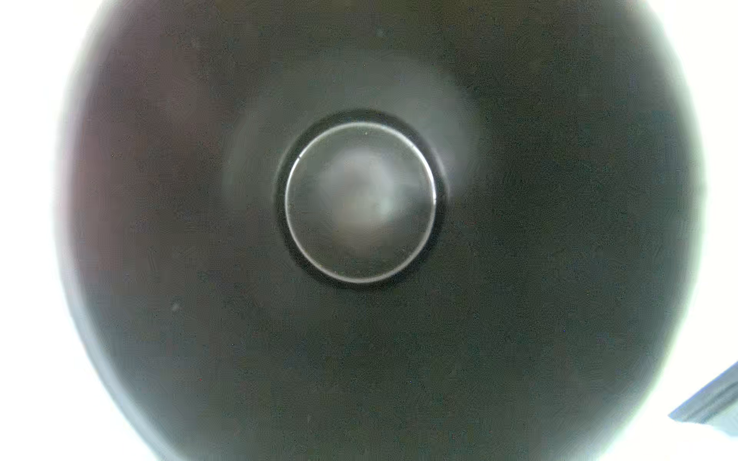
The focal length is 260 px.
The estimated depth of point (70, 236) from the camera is 0.06 m.
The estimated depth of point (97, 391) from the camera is 0.16 m.
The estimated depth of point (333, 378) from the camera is 0.09 m.
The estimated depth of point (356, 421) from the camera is 0.07 m.
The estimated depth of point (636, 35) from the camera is 0.06 m.
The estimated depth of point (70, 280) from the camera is 0.06 m.
